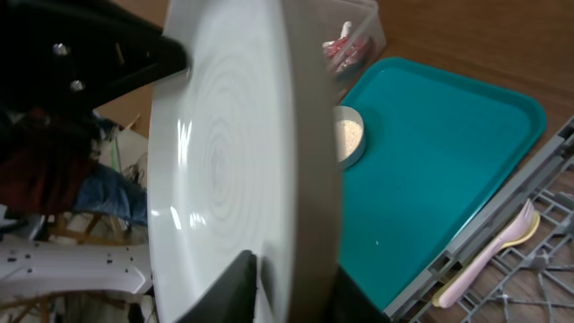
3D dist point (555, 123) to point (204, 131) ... 45.5 cm
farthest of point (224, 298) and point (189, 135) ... point (189, 135)
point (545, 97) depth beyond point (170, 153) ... 18.8 cm
